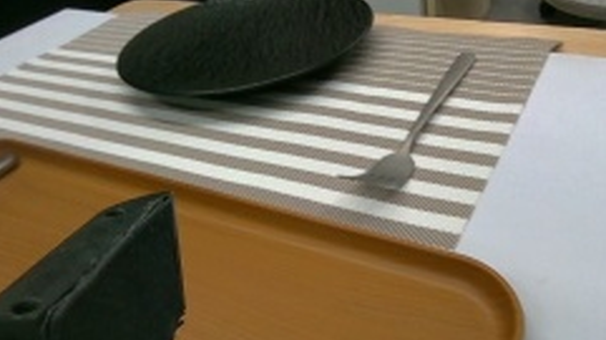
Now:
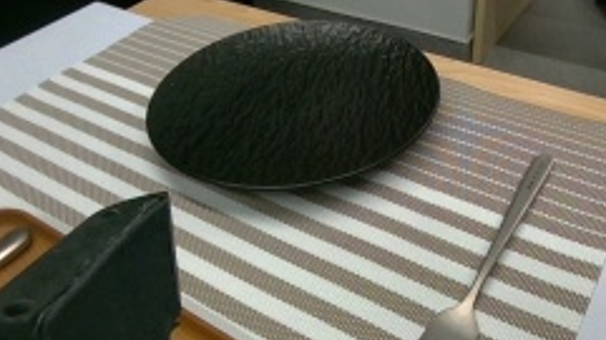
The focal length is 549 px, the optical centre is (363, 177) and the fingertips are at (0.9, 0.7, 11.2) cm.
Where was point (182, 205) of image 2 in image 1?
[154, 125]
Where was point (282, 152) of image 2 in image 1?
[240, 77]
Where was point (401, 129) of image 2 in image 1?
[340, 45]
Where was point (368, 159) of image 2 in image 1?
[313, 65]
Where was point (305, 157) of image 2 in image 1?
[259, 76]
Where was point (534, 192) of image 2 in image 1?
[458, 77]
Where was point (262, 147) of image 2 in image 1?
[222, 76]
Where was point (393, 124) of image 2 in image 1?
[334, 44]
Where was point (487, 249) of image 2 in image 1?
[418, 116]
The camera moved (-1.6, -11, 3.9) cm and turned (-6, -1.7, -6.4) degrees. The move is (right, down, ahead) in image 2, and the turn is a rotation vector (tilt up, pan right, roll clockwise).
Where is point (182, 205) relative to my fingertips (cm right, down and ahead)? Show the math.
Match in image 1: (154, 125)
Lens distortion: small
With the camera's turn undone = (154, 125) rotated by (6, 1.7, 6.4) degrees = (179, 45)
Parallax in y = 45 - 205 = -160 px
Pixels from centre = 45 - 177 = -132 px
Depth = (focal length * move down - pixels from centre * move ahead) / parallax = (549 * (-11) - (-132) * 3.9) / (-160) = (-6039 - (-514.8)) / (-160) = -5524.2 / (-160) = 34.5 cm
Right of the camera = (x - centre x) * depth / focal length = (182 - 363) * 34.5 / 549 = -11.4 cm
Down from the camera = (y - centre y) * depth / focal length = (205 - 177) * 34.5 / 549 = 1.8 cm
From the fingertips = (right, down, depth) - fingertips = (-11.4, 1.8, 34.5) - (0.9, 0.7, 11.2) = (-12.3, 1.1, 23.3) cm
Would closing now pinch that exact spot? no
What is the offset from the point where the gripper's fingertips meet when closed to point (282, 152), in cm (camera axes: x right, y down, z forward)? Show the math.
Match in image 1: (240, 77)
Lens distortion: small
With the camera's turn undone = (240, 77) rotated by (6, 1.7, 6.4) degrees = (269, 5)
Parallax in y = 5 - 152 = -147 px
Pixels from centre = 5 - 177 = -172 px
Depth = (focal length * move down - pixels from centre * move ahead) / parallax = (549 * (-11) - (-172) * 3.9) / (-147) = (-6039 - (-670.8)) / (-147) = -5368.2 / (-147) = 36.5 cm
Right of the camera = (x - centre x) * depth / focal length = (282 - 363) * 36.5 / 549 = -5.4 cm
Down from the camera = (y - centre y) * depth / focal length = (152 - 177) * 36.5 / 549 = -1.7 cm
From the fingertips = (right, down, depth) - fingertips = (-5.4, -1.7, 36.5) - (0.9, 0.7, 11.2) = (-6.3, -2.4, 25.3) cm
Would closing now pinch that exact spot? no
